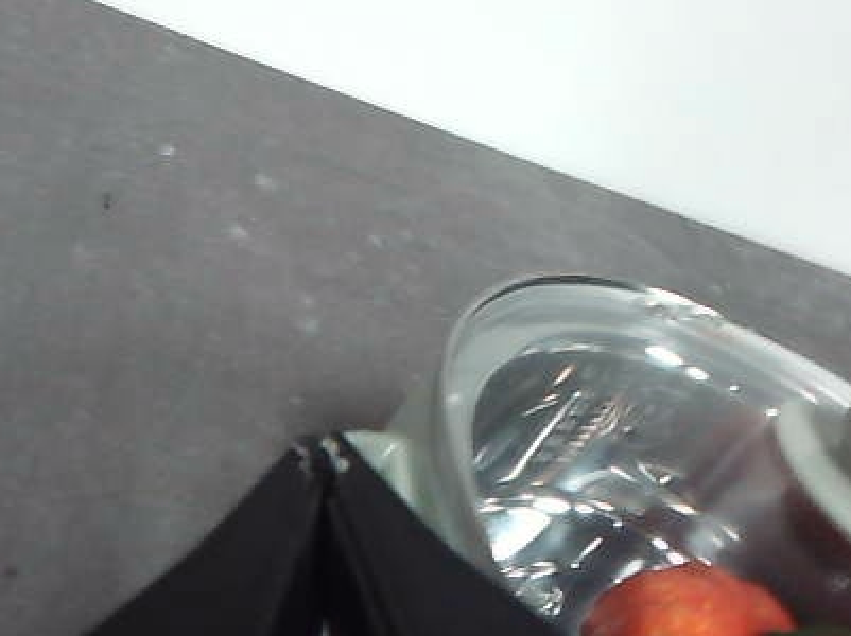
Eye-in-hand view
From the end effector fingertips to the lid it is 25.2 cm.
From the end effector fingertips to the orange pumpkin it is 19.5 cm.
